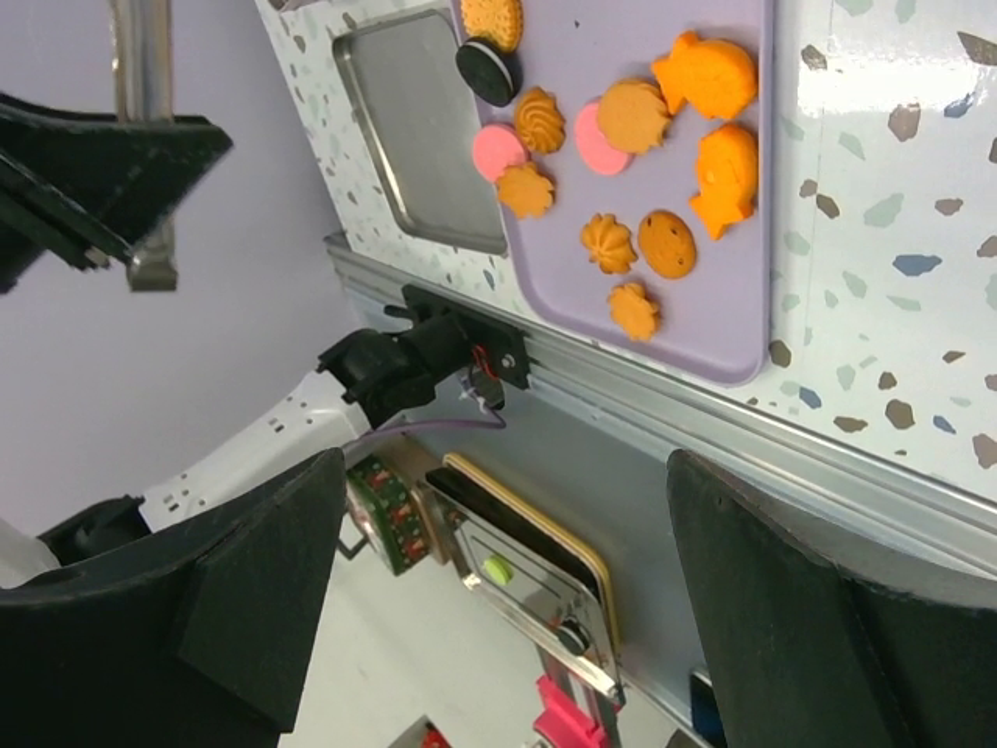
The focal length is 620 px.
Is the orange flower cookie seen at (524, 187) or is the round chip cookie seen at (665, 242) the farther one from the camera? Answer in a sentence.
Looking at the orange flower cookie seen at (524, 187) and the round chip cookie seen at (665, 242), the one further back is the orange flower cookie.
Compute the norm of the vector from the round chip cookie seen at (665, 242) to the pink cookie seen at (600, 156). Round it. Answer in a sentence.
In the real scene, the round chip cookie seen at (665, 242) and the pink cookie seen at (600, 156) are separated by 7 cm, point to point.
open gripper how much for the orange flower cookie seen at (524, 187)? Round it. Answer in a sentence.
The real-world width of the orange flower cookie seen at (524, 187) is close to 4 cm.
